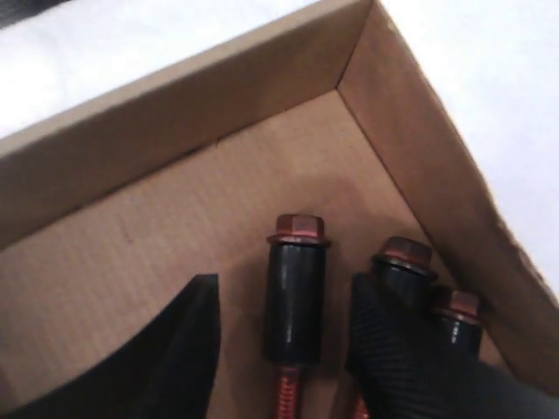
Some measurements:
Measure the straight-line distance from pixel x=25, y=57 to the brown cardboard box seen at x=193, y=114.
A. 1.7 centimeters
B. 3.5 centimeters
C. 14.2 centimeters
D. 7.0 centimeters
D

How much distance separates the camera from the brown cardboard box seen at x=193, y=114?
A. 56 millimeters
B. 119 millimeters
B

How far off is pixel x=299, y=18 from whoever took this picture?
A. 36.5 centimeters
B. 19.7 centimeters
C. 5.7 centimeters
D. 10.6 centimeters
D

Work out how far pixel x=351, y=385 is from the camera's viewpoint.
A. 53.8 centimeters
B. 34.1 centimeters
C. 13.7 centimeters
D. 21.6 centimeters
C

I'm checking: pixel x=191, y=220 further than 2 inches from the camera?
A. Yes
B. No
A

